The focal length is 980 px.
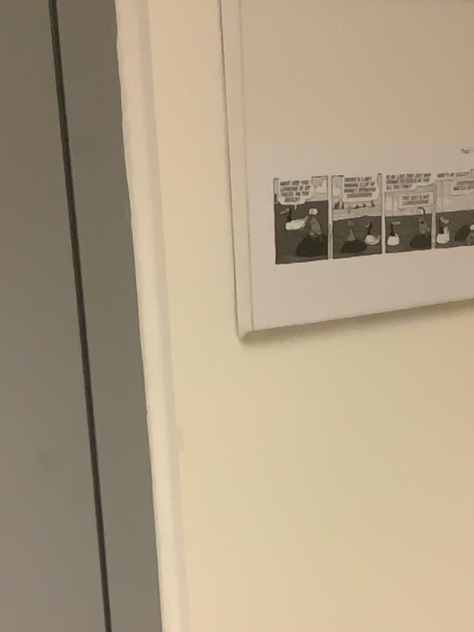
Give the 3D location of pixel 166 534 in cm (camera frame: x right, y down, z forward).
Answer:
(-5, 14, 64)

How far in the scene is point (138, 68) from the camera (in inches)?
22.4

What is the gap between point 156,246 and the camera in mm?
597

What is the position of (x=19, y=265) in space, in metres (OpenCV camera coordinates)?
(-0.13, -0.03, 0.57)

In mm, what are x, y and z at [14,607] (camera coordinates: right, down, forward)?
(-137, 180, 597)

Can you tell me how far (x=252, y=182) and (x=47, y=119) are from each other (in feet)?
0.42

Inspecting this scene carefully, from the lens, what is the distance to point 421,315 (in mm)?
699

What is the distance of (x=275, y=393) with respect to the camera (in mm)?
646

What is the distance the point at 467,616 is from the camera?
760 mm

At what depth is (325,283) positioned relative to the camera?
0.65 meters

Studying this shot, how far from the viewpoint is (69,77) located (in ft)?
1.89

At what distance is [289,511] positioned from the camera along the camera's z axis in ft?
2.18

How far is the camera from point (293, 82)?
62cm

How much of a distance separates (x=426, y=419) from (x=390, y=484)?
0.05m

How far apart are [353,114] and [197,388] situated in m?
0.20

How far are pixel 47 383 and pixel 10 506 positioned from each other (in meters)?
0.08
